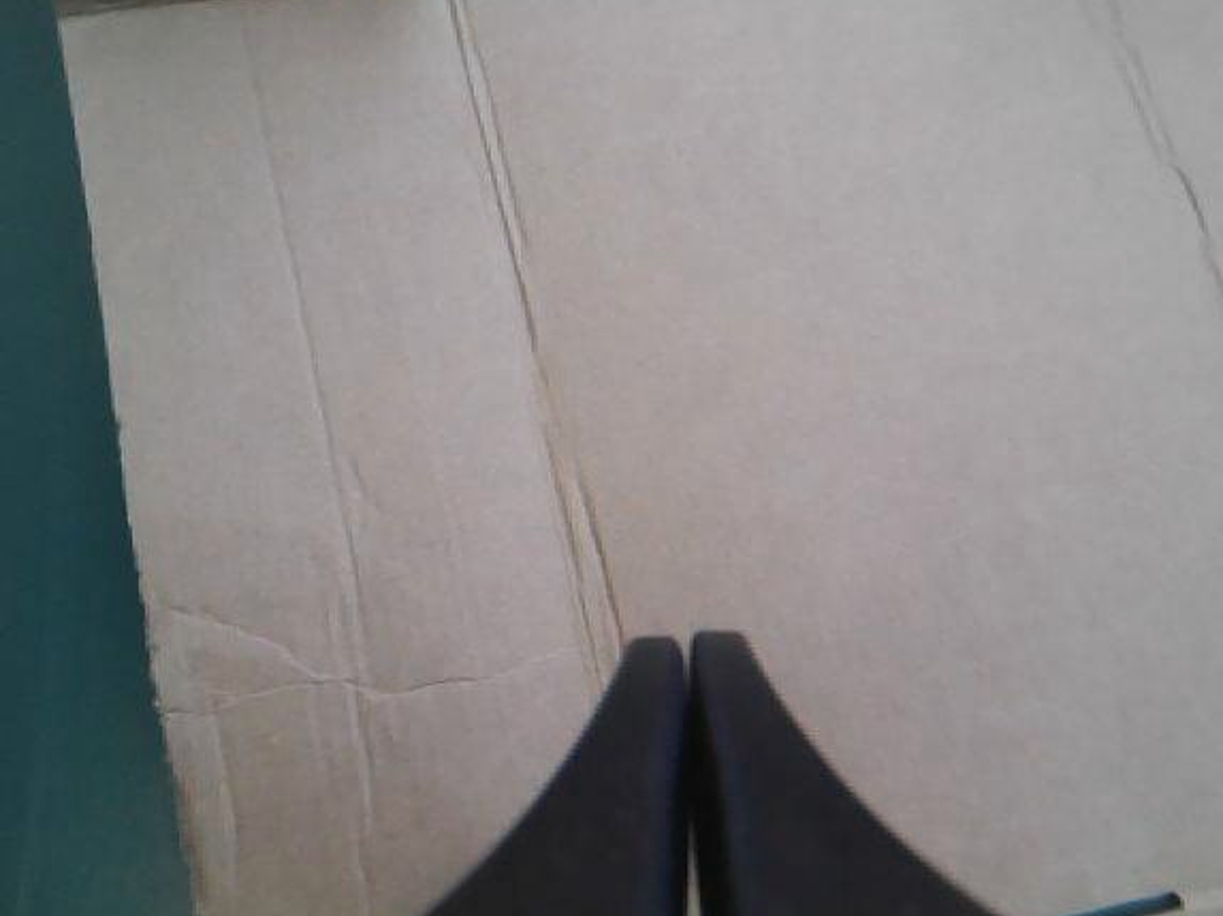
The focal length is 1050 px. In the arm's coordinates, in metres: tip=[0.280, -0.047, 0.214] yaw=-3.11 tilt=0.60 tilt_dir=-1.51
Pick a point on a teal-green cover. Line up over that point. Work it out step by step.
Teal-green cover: at (92, 867)
Where the gripper would land: (696, 703)
Gap right in the picture ≈ -0.147 m
Gap up in the picture ≈ -0.034 m
Picture right, in the arm's axes = (cos(yaw), sin(yaw)) = (cos(-3.11), sin(-3.11)) = (-1.000, -0.032)
Picture up, in the arm's axes = (-sin(yaw), cos(yaw)) = (0.032, -1.000)
Move = gap right × picture right + gap up × picture up = -0.147 × (-1.000, -0.032) + (-0.034) × (0.032, -1.000) = (0.146, 0.039) m
Target = tip + move = (0.280, -0.047) + (0.146, 0.039) = (0.426, -0.008) m
Distance to move = √(0.146² + 0.039²) = 0.151 m
Already lined up (within 0.02 m)? 0.151 ≥ 0.02, so no
